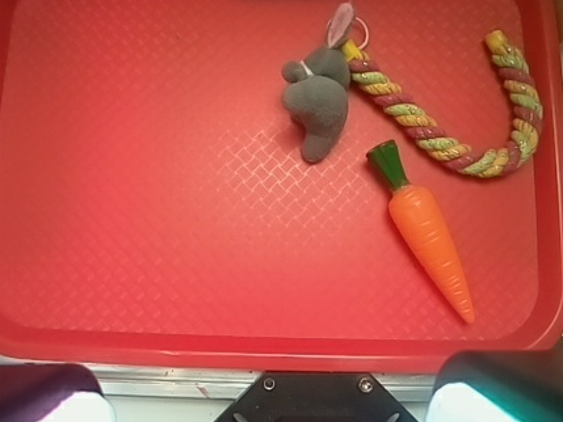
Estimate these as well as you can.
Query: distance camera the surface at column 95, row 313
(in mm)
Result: 279
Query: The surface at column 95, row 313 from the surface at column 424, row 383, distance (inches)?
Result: 8.8
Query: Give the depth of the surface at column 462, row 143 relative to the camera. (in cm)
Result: 29.7
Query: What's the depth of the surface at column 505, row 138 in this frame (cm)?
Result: 31.0
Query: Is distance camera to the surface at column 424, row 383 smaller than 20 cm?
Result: No
